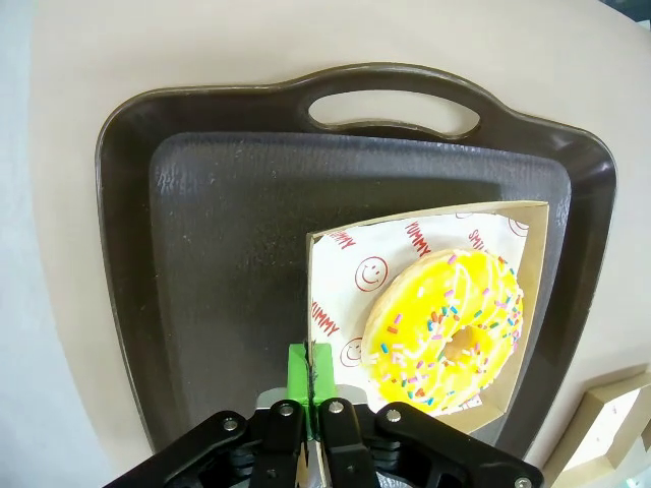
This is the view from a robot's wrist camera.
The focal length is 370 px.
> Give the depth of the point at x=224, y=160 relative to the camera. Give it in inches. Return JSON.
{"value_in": 7.2}
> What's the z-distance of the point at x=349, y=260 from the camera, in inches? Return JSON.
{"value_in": 6.3}
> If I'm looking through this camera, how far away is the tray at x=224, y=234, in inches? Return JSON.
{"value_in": 7.7}
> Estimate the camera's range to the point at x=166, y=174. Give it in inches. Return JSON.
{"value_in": 7.1}
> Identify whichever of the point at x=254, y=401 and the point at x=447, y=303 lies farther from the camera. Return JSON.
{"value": "point at x=254, y=401"}
